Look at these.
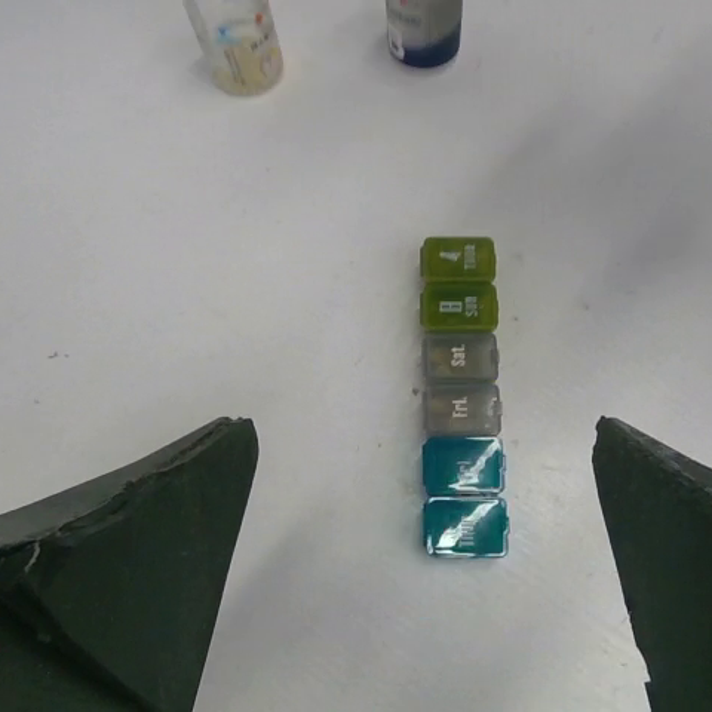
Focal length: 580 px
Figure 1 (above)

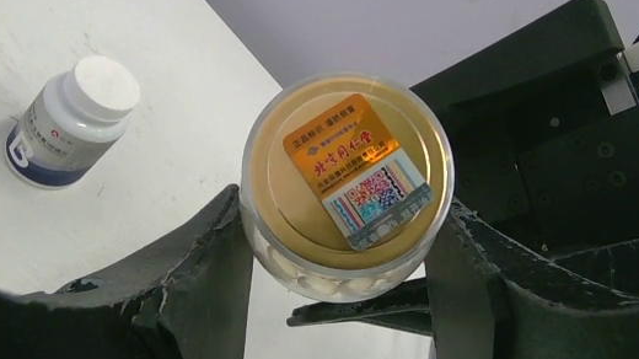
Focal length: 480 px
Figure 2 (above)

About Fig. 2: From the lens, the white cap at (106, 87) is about 0.273 metres away.
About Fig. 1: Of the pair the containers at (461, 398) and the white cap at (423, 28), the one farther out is the white cap.
